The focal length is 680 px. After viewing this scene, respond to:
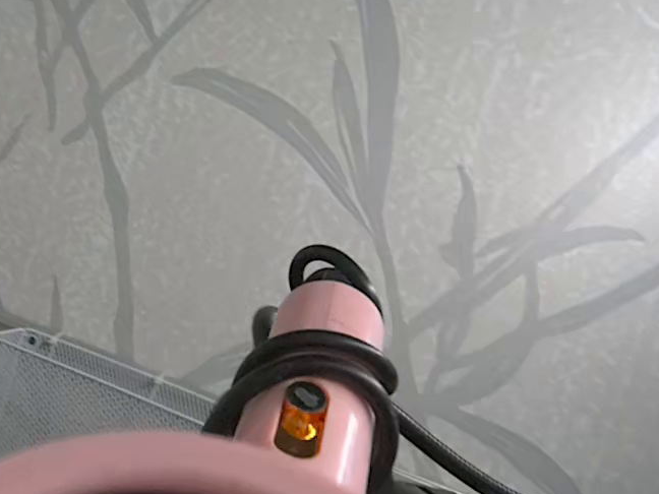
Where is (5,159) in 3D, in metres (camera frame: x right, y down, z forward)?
(-0.392, -0.101, 0.765)

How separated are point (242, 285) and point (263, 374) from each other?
0.602 meters

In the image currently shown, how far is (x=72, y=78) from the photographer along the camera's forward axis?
775mm

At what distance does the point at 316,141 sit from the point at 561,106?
24.6cm

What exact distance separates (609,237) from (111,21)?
579 millimetres

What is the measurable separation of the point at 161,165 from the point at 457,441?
0.425 metres

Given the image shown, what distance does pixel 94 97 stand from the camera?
0.775 m

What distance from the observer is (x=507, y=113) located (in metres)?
0.786

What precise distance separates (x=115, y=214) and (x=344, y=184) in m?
0.261

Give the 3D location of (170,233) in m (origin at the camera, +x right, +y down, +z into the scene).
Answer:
(-0.186, -0.014, 0.767)

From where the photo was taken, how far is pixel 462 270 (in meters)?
0.774

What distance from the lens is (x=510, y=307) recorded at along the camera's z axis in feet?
2.535

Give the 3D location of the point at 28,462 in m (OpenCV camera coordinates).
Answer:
(-0.029, 0.020, 0.060)

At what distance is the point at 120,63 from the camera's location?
2.554 ft

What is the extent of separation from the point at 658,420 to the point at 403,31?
0.448 meters

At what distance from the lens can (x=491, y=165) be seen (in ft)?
2.567

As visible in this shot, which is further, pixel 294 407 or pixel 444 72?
pixel 444 72

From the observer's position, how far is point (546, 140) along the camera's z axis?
2.578ft

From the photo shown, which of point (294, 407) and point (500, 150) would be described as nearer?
point (294, 407)

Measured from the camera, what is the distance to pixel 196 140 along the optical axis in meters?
0.776
